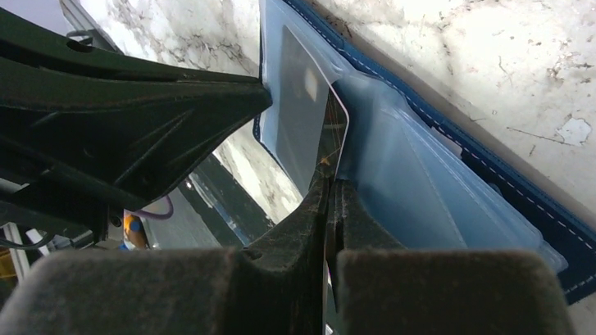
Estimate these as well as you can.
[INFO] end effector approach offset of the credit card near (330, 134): 1.1 centimeters
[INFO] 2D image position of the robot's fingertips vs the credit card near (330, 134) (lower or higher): lower
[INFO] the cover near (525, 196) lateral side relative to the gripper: right
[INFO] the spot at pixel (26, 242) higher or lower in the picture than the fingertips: lower
